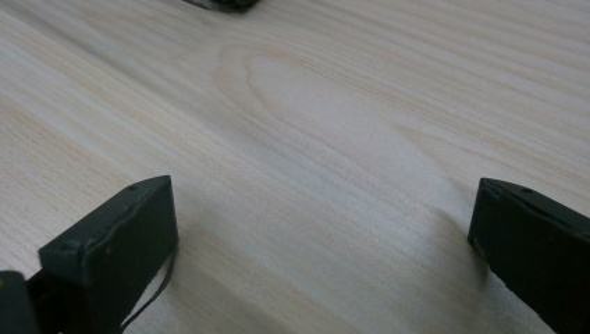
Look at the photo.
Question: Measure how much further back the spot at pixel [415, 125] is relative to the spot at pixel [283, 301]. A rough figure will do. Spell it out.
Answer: three centimetres

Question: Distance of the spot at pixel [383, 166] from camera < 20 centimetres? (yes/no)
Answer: yes

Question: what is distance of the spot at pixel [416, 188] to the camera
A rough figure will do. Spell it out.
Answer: eleven centimetres

